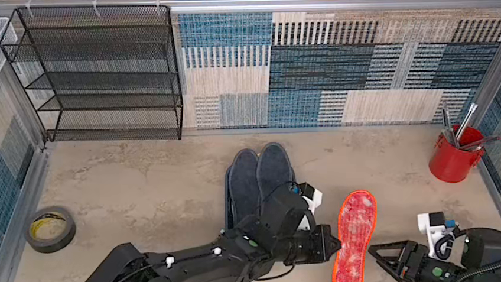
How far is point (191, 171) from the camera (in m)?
1.150
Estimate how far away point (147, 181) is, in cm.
113.1
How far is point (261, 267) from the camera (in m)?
0.684
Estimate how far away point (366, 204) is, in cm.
93.9
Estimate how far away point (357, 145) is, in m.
1.207
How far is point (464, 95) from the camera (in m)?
1.196
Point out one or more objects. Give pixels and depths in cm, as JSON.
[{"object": "red pen cup", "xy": [458, 148], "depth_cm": 104.8}, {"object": "roll of tape", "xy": [50, 228], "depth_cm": 104.2}, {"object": "black wire shelf rack", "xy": [87, 68], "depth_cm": 110.5}]
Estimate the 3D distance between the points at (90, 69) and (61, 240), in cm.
42.3
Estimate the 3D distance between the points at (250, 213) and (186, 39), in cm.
43.3
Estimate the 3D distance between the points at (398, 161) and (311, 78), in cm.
31.3
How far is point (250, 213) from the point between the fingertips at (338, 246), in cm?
22.9
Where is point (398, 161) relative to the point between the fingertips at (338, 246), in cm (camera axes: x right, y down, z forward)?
22.1, -17.4, 29.2
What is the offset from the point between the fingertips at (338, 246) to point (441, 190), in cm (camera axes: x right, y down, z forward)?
31.0, -10.0, 24.3
